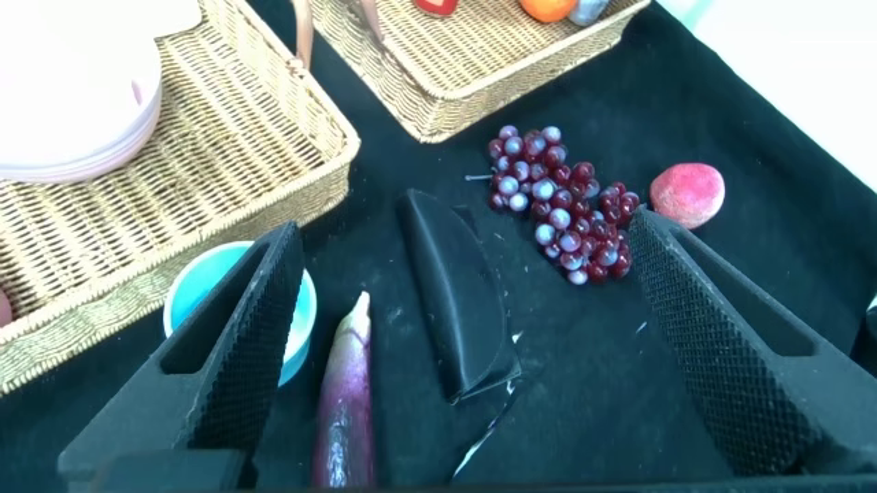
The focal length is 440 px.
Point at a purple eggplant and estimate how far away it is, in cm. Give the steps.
Position in the image: (346, 443)
Endpoints: (321, 389), (369, 389)
Size in pixels = 369 - 321 = 48 px
Actual size ≈ 3.2 cm
Depth = focal length * actual size / size in pixels = 440 * 3.2 / 48 = 29.3 cm
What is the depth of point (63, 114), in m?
0.32
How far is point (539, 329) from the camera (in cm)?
39.3
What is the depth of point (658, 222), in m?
0.12
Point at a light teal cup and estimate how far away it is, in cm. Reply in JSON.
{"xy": [202, 274], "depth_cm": 25.3}
